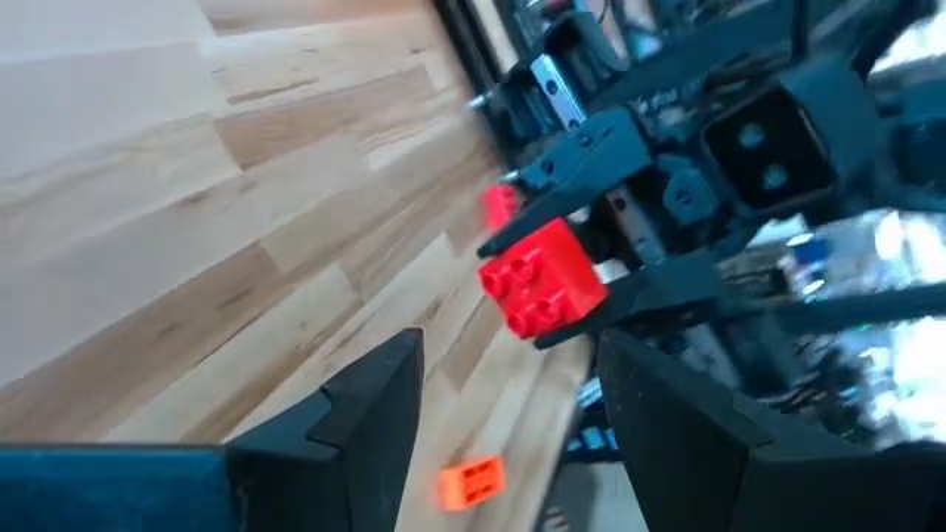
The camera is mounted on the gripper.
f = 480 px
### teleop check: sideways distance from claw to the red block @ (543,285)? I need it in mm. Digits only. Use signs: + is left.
-14

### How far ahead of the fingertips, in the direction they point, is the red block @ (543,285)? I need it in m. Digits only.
0.064

